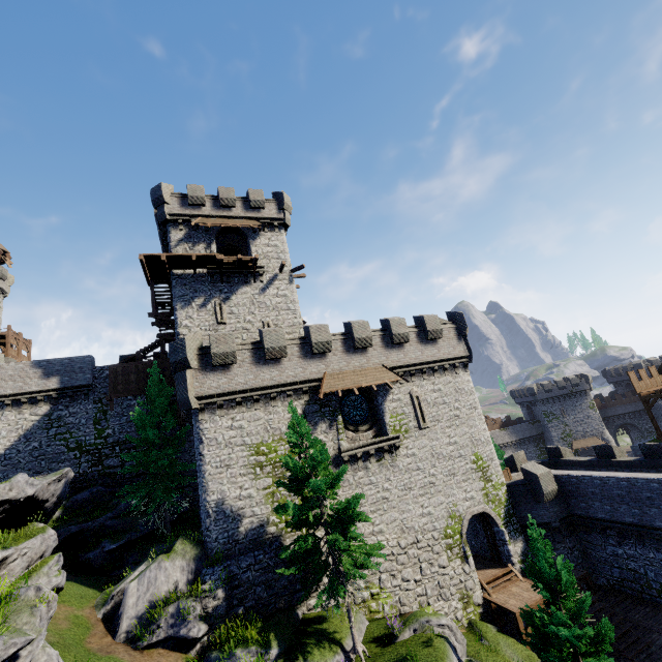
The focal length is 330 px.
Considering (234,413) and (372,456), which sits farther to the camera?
(372,456)

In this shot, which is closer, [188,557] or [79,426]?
[188,557]

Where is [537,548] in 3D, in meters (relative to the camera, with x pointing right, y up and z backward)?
(8.56, -9.03, -13.73)

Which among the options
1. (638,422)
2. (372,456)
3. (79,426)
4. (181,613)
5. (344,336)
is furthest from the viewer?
(638,422)

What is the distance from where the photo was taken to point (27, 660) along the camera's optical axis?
939 cm

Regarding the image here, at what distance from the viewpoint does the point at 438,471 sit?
21766 mm

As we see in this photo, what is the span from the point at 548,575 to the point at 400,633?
22.1ft

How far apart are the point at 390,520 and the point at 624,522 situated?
1383cm

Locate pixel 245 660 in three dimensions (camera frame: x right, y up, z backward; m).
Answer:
(-3.31, -12.78, -12.84)

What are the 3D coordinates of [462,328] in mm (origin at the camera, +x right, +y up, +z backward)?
(10260, 201, -25750)

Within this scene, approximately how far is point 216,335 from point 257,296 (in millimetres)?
9119

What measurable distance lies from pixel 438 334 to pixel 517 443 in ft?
176

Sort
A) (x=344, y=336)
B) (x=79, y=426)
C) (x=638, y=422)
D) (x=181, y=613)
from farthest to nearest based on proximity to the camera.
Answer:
(x=638, y=422)
(x=79, y=426)
(x=344, y=336)
(x=181, y=613)

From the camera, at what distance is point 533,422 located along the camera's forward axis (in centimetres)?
6575

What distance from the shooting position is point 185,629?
1373 centimetres

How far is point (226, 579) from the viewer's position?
15.5 m

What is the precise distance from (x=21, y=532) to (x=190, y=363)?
11.2m

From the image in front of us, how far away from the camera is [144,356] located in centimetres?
3169

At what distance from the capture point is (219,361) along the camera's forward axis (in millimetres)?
18750

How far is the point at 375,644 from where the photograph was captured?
14438 millimetres

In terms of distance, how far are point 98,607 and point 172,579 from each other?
13.8 feet

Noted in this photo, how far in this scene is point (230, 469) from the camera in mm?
17750

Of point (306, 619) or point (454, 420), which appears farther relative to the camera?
point (454, 420)
